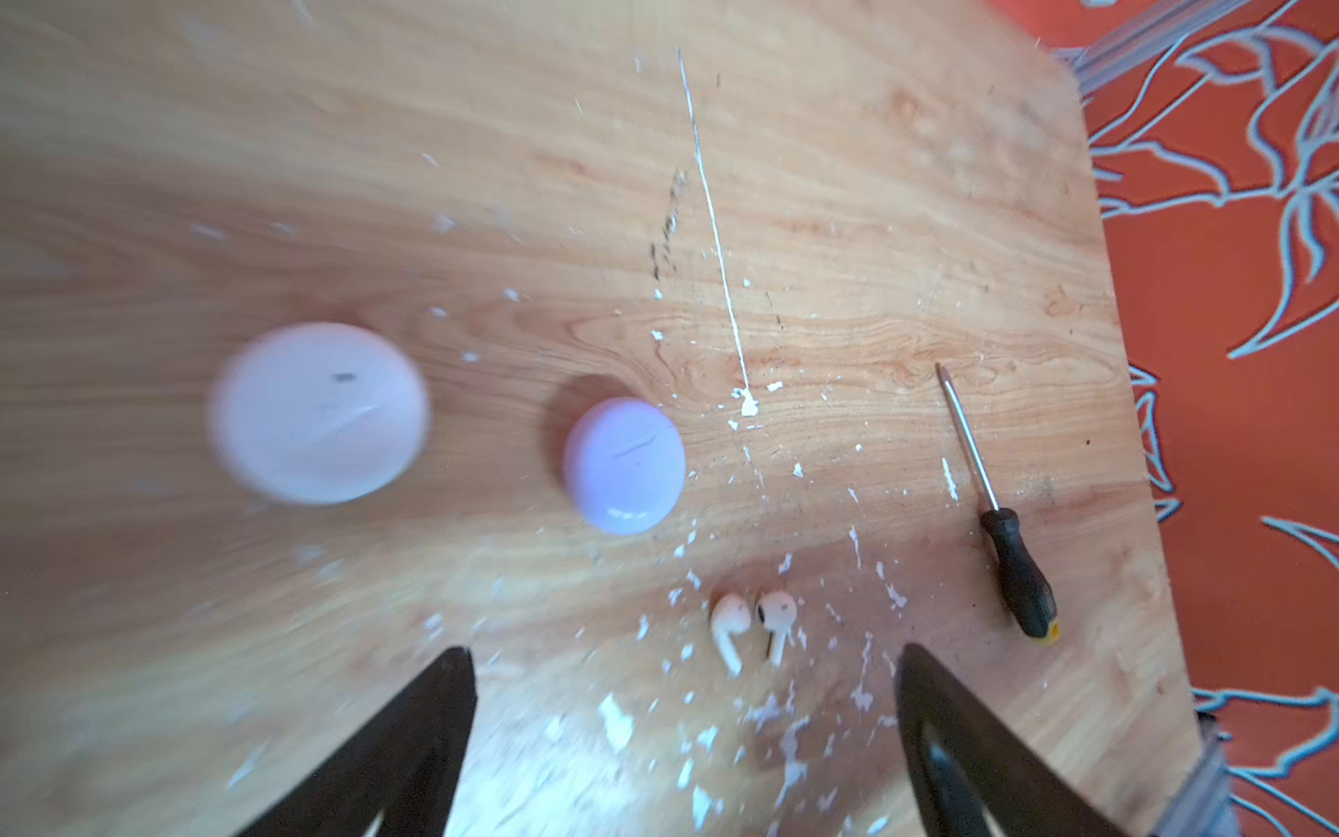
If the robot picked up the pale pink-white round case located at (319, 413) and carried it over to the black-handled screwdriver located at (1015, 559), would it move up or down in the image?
Down
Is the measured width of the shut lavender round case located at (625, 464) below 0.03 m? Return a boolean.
False
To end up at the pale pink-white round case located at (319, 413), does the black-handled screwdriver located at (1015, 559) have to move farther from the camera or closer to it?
Closer
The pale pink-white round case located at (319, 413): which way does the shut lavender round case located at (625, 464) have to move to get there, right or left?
Left
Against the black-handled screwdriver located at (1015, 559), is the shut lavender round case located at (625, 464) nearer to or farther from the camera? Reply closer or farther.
Closer
